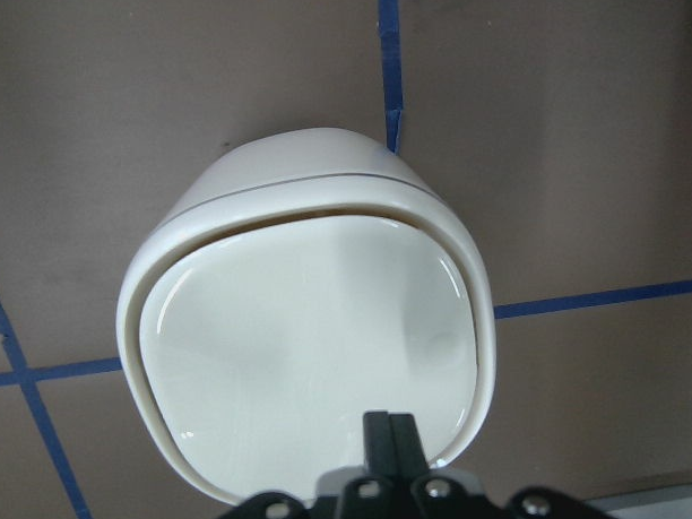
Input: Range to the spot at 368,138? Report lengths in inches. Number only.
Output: 10.8
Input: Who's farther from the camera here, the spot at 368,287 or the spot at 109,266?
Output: spot at 109,266
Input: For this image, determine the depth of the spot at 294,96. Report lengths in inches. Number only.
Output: 10.7
